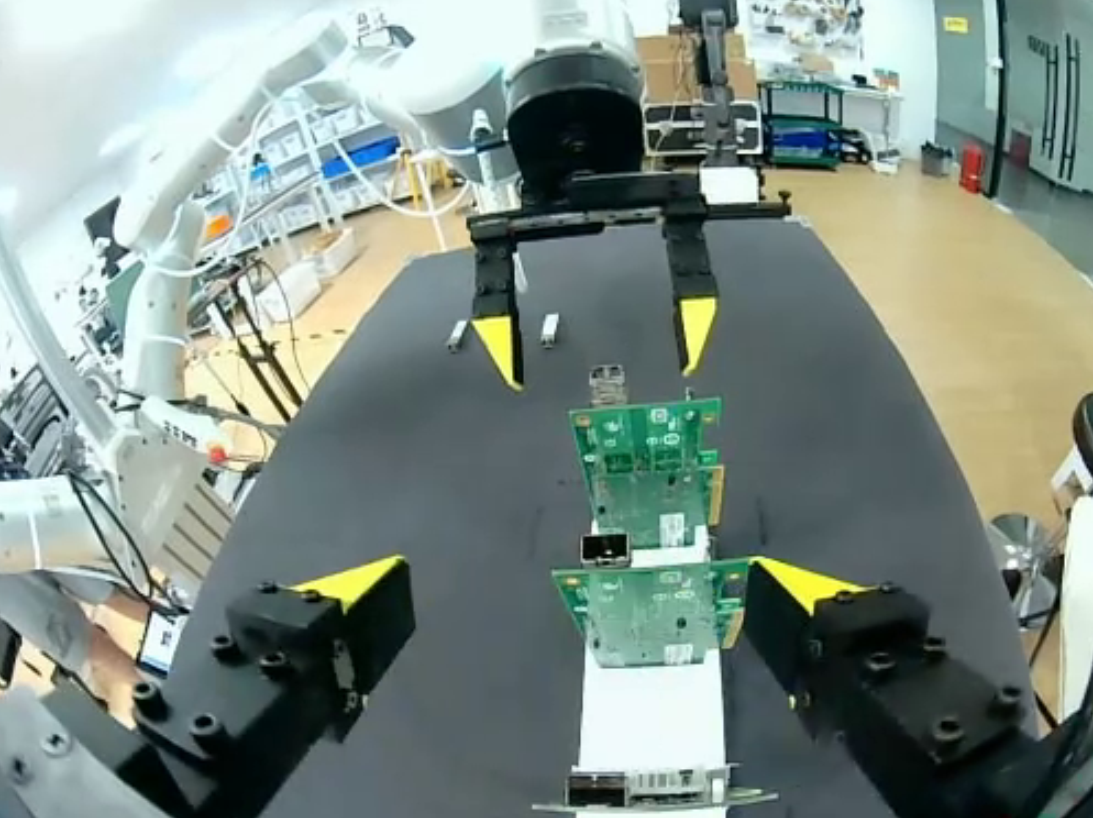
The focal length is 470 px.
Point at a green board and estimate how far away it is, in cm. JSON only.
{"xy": [652, 473], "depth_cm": 22.2}
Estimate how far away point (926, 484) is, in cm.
29.1
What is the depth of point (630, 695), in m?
0.223
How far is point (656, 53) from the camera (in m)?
2.484
